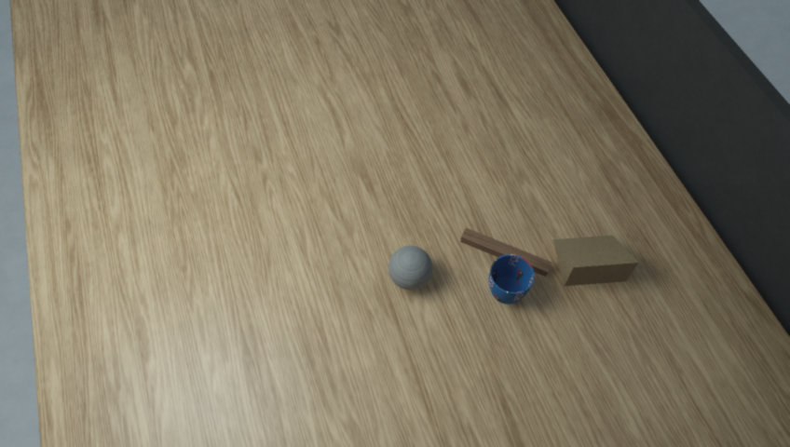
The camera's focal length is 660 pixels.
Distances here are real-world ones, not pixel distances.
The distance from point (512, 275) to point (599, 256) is 0.131 m.
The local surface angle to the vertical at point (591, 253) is 53 degrees.
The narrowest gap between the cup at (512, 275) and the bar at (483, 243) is 0.020 m.
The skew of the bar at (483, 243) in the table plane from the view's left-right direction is 26 degrees.
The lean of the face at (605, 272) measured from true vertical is 0 degrees.
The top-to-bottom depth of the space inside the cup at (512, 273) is 0.052 m.
